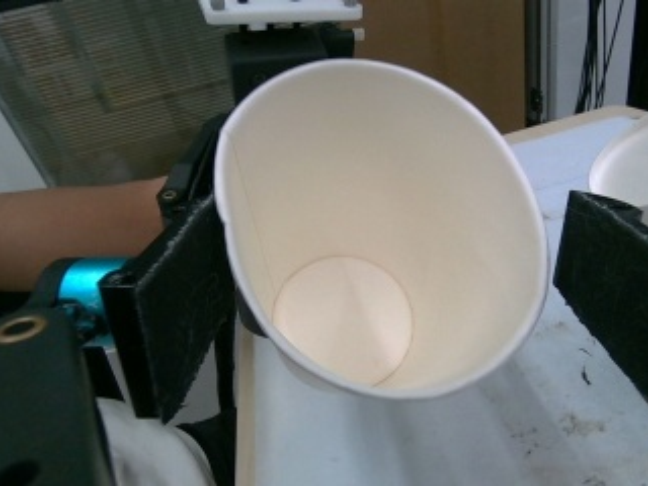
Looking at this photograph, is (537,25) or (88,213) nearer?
(88,213)

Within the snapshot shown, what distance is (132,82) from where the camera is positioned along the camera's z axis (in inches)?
66.91

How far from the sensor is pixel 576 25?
170.3 cm

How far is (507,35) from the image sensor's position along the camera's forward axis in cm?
176.4

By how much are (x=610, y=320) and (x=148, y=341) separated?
79 millimetres

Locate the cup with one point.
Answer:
(377, 231)

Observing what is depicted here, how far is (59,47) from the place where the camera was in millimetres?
1621

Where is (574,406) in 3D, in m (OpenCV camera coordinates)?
(0.137, 0.090, 0.230)

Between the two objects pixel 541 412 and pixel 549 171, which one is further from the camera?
pixel 549 171

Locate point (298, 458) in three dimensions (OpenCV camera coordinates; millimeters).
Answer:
(-14, 122, 251)

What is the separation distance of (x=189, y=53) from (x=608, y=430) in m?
1.781

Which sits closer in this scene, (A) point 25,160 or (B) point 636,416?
(B) point 636,416

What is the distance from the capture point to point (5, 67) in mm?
1631

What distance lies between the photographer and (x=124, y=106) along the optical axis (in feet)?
5.716

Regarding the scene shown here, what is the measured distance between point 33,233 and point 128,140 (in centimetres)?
159.1

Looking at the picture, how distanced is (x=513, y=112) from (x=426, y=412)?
6.527 ft

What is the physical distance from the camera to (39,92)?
66.31 inches

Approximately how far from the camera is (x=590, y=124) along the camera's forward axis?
552mm
